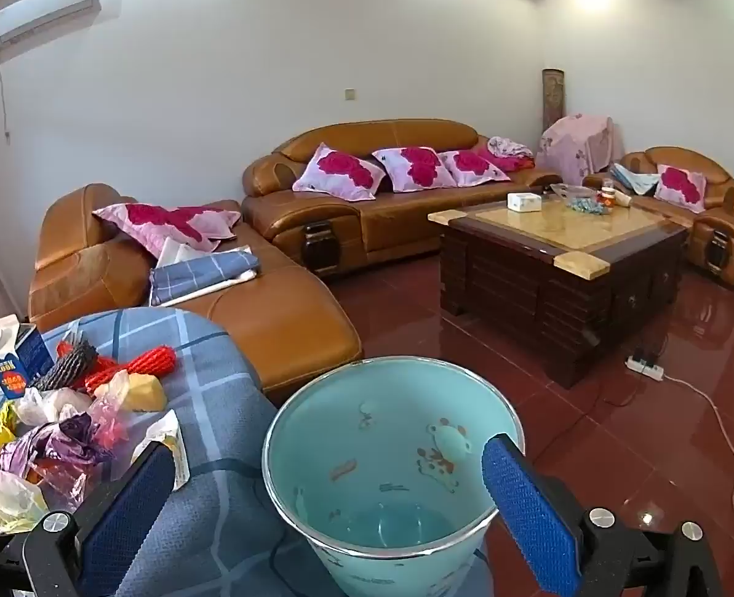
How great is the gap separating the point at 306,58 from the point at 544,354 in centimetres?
261.2

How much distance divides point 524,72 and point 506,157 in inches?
73.61

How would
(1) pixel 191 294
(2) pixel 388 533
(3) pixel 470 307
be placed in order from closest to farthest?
(2) pixel 388 533, (1) pixel 191 294, (3) pixel 470 307

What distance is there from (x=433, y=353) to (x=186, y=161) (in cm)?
209.8

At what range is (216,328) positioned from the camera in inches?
18.31

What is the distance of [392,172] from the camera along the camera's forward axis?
8.110ft

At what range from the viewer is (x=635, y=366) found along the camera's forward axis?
1.198 metres

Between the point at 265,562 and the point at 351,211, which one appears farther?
the point at 351,211

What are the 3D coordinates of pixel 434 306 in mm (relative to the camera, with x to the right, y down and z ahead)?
(322, 36, 1794)

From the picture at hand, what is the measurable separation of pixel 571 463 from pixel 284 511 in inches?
38.82

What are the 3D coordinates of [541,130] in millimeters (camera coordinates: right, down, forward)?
(2129, -2040, 3936)

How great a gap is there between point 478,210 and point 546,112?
3.386 m

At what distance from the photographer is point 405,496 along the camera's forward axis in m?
0.458

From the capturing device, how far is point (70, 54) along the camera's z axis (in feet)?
5.253

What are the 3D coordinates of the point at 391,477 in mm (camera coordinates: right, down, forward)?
(37, 233, 462)

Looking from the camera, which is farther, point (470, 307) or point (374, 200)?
point (374, 200)

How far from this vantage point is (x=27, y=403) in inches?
11.23

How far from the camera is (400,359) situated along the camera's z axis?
40.8 cm

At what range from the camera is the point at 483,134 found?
350.8 cm

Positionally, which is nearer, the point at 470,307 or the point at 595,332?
the point at 595,332

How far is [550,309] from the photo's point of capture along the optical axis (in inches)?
46.74

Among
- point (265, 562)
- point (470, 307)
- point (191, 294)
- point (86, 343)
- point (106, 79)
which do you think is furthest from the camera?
point (106, 79)

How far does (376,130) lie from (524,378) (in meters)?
2.112
